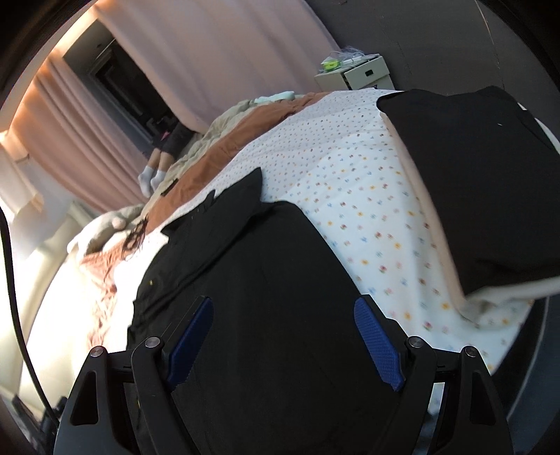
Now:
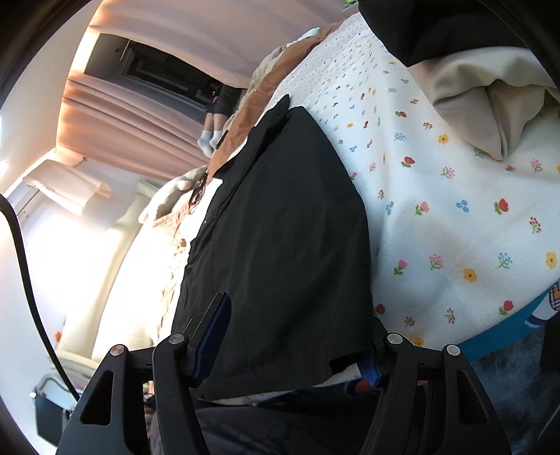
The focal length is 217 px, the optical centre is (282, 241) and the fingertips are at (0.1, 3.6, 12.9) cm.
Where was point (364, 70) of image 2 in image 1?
[375, 200]
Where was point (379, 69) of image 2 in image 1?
[397, 209]
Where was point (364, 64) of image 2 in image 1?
[374, 190]
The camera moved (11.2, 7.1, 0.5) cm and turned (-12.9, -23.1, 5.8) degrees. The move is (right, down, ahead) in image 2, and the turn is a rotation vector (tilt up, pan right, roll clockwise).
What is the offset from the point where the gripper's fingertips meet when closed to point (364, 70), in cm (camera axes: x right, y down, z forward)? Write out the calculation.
In image 1: (375, 200)
Lens distortion: too large to triangulate
Depth ~ 16.1 cm
Right of the camera ~ 8.5 cm
Down from the camera ~ -17.8 cm
Offset = (right, down, depth) - fingertips = (8.5, -17.8, 16.1) - (0.1, 3.6, 12.9) = (8.4, -21.4, 3.2) cm
Between the fingers? no
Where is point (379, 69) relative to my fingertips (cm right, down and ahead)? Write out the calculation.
In image 1: (397, 209)
Lens distortion: large, but it mostly cancels out here
Corrected for the turn = (397, 209) rotated by (12.9, 23.1, -5.8) degrees = (561, 106)
Disparity in x = 561 - 379 = 182 px
Pixels from centre = 561 - 282 = 279 px
Depth = (focal length * move right - pixels from centre * move ahead) / disparity = (217 * 11.2 - 279 * 0.5) / 182 = (2430.4 - 139.5) / 182 = 2290.9 / 182 = 12.6 cm
Right of the camera ~ 8.1 cm
Down from the camera ~ -14.5 cm
Offset = (right, down, depth) - fingertips = (8.1, -14.5, 12.6) - (0.1, 3.6, 12.9) = (8.0, -18.1, -0.3) cm
Between the fingers? no
